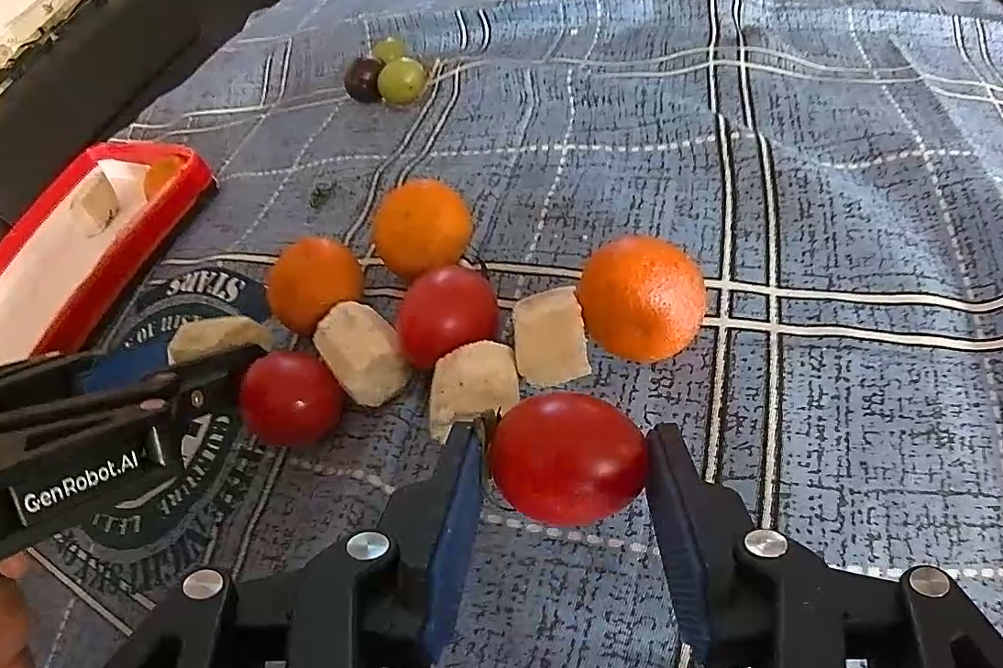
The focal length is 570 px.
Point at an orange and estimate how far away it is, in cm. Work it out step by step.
Location: (640, 293)
Endpoints: (580, 278), (703, 319)
Size in the image = √((703 − 580)² + (319 − 278)²) = 130 px
Actual size ≈ 3.5 cm
Depth = focal length × actual size ÷ size in the image = 570 × 3.5 ÷ 130 = 15.3 cm
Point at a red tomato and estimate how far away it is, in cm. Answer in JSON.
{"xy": [569, 458], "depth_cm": 10.5}
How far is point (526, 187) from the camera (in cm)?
22.9
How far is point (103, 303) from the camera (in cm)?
22.2
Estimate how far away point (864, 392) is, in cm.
14.3
